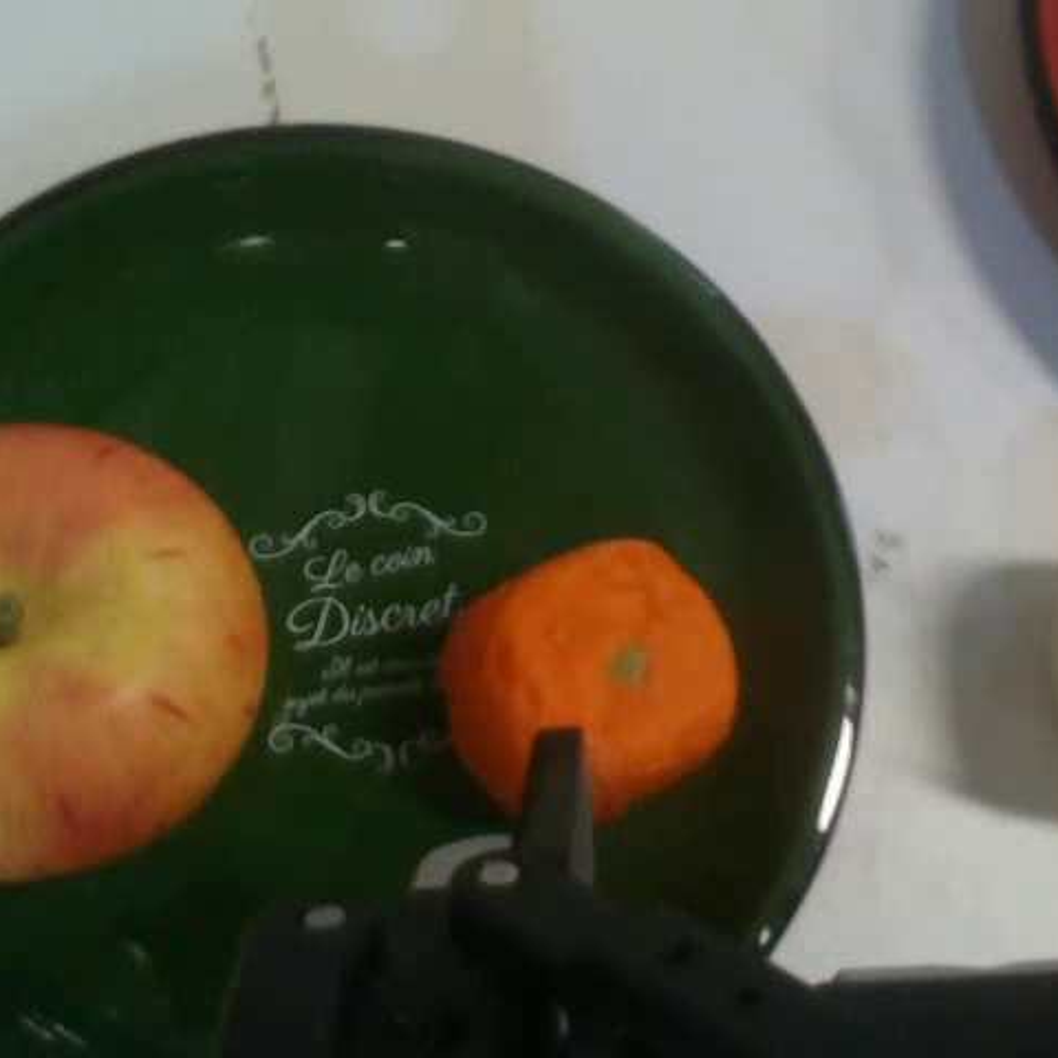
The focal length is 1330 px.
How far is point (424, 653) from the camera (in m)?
0.306
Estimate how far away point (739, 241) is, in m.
0.354
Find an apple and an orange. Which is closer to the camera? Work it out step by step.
Apple: pixel (69, 649), depth: about 22.5 cm
Orange: pixel (596, 671), depth: about 26.4 cm
Comparison: 22.5 < 26.4
Closer: apple
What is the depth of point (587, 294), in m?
0.323
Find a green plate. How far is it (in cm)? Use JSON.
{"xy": [474, 311], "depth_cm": 32.5}
